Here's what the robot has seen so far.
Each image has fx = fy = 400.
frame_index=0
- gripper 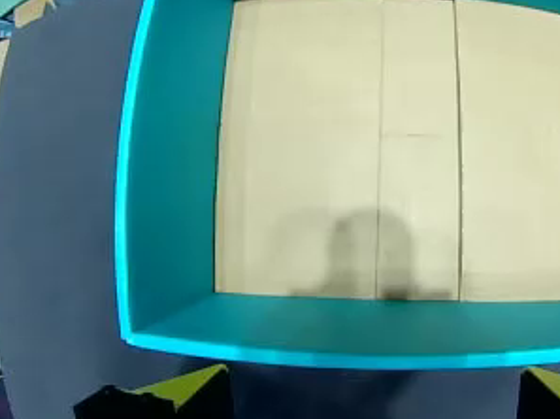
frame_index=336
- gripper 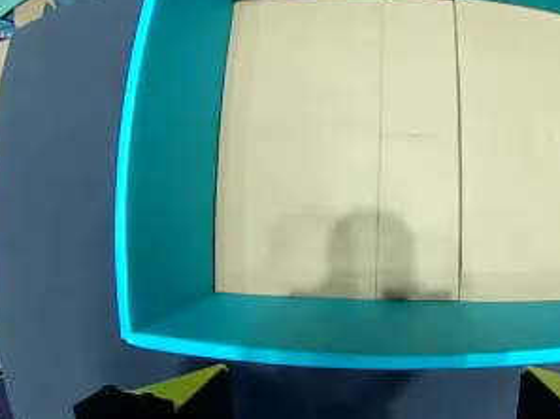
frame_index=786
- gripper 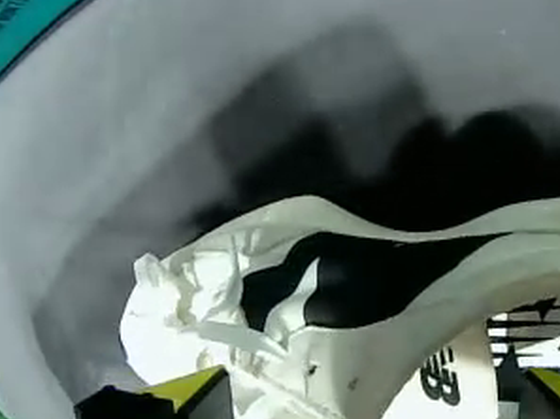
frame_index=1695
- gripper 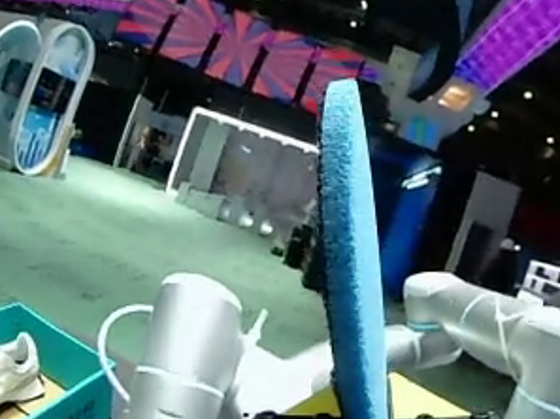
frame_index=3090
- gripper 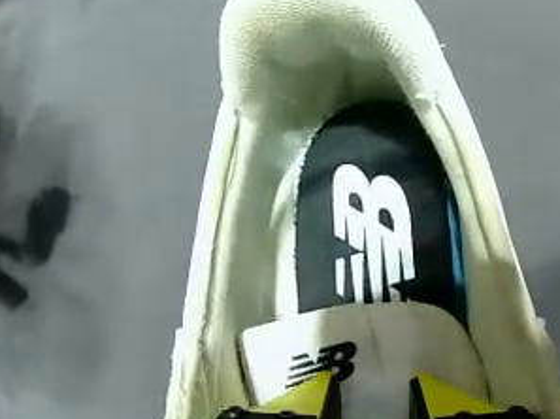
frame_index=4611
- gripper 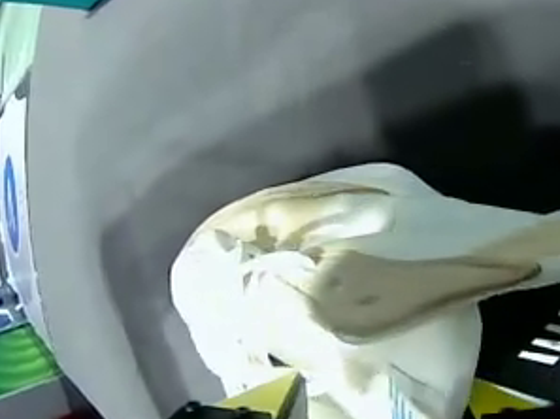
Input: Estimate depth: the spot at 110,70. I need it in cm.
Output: 39.6
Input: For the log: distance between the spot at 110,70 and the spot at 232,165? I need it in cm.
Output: 24.1
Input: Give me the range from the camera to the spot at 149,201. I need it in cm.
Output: 34.7
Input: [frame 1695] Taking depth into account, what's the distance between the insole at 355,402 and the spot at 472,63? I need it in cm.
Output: 701.4
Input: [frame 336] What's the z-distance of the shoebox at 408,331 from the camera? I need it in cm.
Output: 22.3
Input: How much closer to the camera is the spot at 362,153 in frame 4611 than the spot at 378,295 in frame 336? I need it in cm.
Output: 11.6
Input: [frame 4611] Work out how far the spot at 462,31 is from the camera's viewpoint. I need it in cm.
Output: 15.7
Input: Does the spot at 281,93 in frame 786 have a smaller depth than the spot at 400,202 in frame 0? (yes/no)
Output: yes
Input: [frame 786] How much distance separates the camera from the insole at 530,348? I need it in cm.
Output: 11.7
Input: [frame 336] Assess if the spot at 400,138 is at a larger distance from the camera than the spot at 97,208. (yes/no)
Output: no
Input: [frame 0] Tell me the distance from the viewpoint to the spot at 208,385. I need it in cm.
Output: 9.4
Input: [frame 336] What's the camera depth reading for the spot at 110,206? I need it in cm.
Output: 39.2
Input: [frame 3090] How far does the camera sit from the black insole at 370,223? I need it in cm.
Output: 12.8
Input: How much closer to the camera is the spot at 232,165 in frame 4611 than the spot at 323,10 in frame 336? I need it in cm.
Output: 7.1
